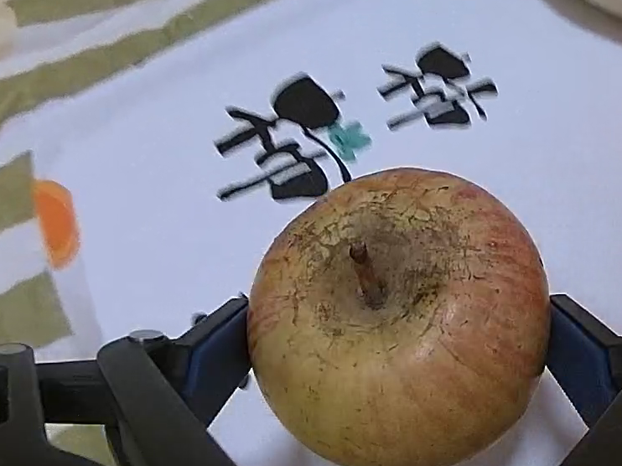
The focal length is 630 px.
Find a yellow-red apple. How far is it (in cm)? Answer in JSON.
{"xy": [399, 318], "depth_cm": 11.8}
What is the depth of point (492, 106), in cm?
27.9
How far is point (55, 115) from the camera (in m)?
0.312
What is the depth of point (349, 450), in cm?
11.6
